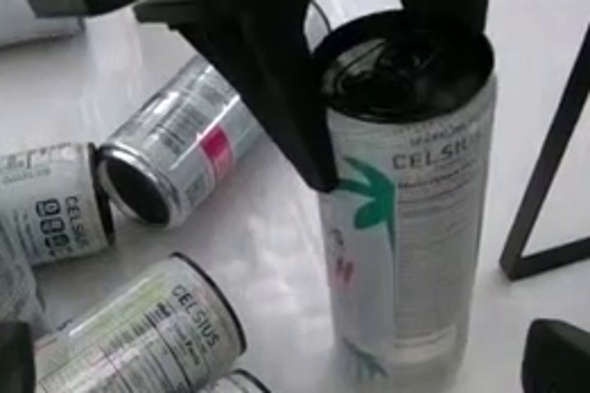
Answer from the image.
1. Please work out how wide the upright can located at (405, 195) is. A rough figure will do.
5 cm
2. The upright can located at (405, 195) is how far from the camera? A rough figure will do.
22 cm
